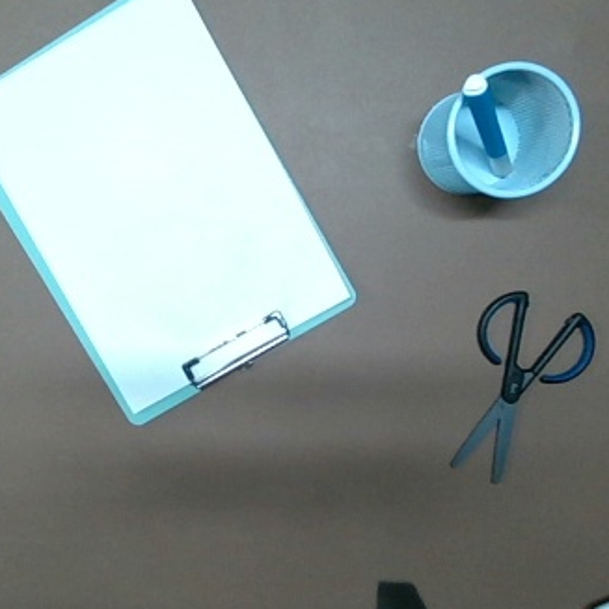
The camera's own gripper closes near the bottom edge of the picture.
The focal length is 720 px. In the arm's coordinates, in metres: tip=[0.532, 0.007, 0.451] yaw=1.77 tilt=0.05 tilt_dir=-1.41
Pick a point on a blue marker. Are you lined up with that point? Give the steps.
Blue marker: pixel (477, 95)
Where the gripper would land: (228, 347)
Error right in the image ≈ 0.169 m
Error up in the image ≈ 0.180 m
Image right, in the arm's axes = (cos(yaw), sin(yaw)) = (cos(1.77), sin(1.77)) = (-0.198, 0.980)
Image up, in the arm's axes = (-sin(yaw), cos(yaw)) = (-0.980, -0.198)
Move = error right · image right + error up · image up = 0.169 · (-0.198, 0.980) + 0.180 · (-0.980, -0.198) = (-0.210, 0.130) m
New position = tip + move = (0.532, 0.007) + (-0.210, 0.130) = (0.322, 0.137) m
Distance to move = √((-0.210)² + 0.130²) = 0.247 m
Lined up (within 0.02 m)? 0.247 ≥ 0.02, so no
